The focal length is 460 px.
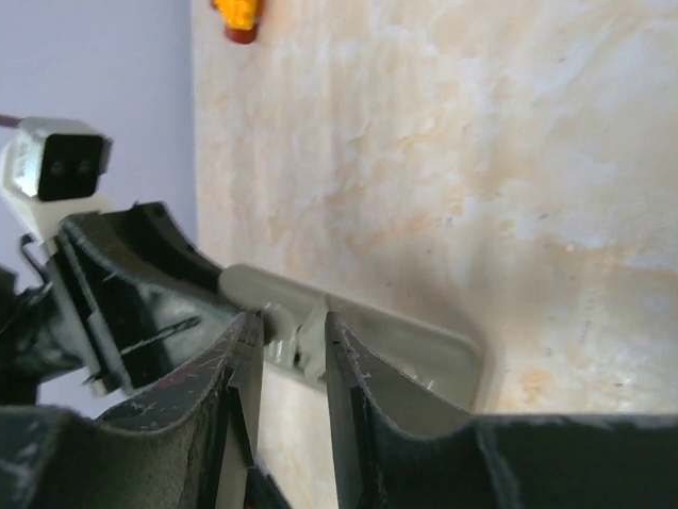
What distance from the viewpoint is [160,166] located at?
690 mm

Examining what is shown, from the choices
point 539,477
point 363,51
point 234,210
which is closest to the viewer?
point 539,477

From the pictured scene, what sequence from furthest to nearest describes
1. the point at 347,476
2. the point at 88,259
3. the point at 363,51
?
the point at 363,51, the point at 88,259, the point at 347,476

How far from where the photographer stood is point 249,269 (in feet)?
0.770

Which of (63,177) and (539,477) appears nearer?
(539,477)

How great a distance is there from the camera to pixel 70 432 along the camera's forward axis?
3.2 centimetres

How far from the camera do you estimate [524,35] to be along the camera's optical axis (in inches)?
6.56

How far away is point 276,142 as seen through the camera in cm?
37.7

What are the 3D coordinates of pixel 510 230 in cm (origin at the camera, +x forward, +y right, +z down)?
(17.7, 6.3, -0.9)

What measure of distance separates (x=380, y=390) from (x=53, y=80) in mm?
711

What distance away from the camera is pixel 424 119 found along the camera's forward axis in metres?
0.216

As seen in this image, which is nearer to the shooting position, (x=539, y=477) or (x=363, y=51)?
(x=539, y=477)

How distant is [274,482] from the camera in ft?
1.433

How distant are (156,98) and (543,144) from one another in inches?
25.52

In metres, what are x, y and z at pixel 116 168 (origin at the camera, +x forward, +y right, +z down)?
(0.660, -0.332, -0.128)

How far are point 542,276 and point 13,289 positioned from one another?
292 millimetres

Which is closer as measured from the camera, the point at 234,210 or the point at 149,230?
the point at 149,230

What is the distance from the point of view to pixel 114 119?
651 mm

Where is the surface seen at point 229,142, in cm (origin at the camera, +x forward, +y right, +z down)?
(49.7, -12.1, -12.3)

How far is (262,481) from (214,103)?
0.422 meters

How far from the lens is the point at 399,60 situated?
22.9cm

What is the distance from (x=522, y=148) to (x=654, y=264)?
2.32 inches
